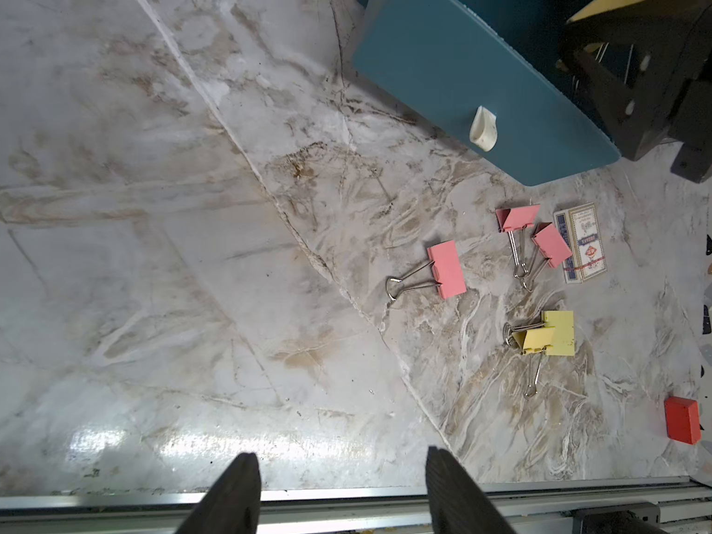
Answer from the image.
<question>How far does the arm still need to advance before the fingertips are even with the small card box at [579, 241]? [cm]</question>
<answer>31</answer>
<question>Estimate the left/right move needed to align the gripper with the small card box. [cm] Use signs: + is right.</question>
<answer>29</answer>
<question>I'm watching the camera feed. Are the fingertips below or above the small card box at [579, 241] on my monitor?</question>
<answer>below</answer>
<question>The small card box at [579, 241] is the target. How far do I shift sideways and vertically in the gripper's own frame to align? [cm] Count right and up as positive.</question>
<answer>29, -4</answer>
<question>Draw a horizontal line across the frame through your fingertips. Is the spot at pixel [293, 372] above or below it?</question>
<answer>above</answer>
